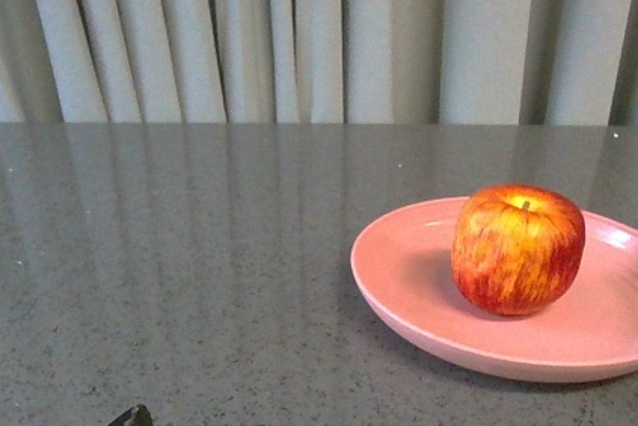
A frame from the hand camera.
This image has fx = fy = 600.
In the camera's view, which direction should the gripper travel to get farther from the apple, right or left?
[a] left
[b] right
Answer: [a] left
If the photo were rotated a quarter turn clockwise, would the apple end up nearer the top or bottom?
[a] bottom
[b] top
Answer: [a] bottom
